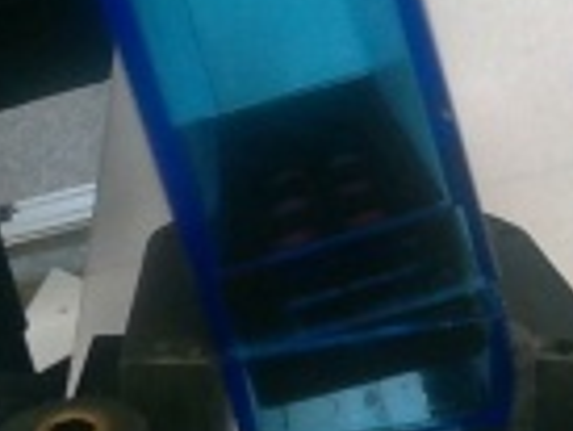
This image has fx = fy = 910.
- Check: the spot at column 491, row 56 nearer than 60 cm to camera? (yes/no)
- Yes.
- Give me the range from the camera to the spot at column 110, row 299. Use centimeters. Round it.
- 28 cm.
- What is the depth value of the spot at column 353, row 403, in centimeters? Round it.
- 8 cm.
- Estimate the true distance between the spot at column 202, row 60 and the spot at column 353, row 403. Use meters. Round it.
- 0.03 m.
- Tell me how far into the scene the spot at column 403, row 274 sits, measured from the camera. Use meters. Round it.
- 0.08 m.
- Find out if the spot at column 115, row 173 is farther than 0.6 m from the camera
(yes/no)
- No.
